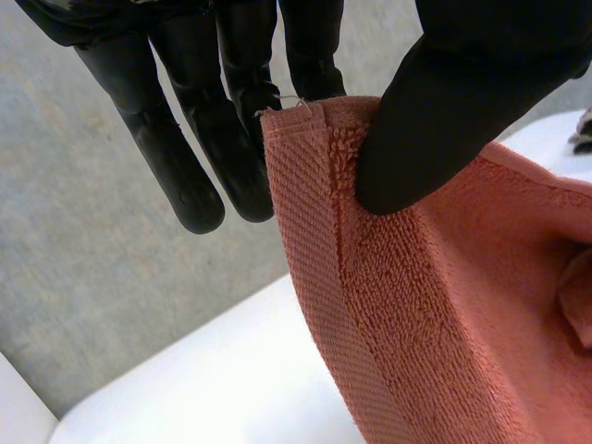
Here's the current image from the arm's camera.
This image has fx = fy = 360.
[INFO] range the surface at x=259, y=314 to the surface at x=114, y=133: 39.4cm
[INFO] range the surface at x=277, y=380 to the surface at x=549, y=167: 55.4cm
[INFO] range the surface at x=223, y=401 to the surface at x=235, y=374: 4.6cm
[INFO] the surface at x=549, y=167 observed depth: 60.0cm
[INFO] depth to the surface at x=259, y=314: 62.1cm
